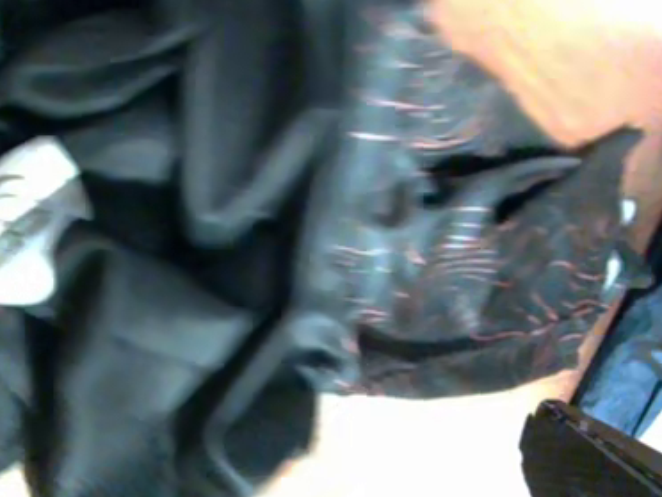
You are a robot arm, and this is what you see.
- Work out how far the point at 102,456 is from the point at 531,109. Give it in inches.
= 12.6
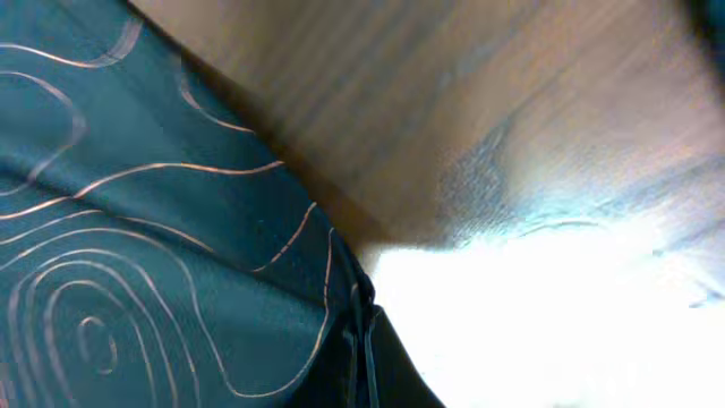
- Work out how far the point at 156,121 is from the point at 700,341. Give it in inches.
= 7.3
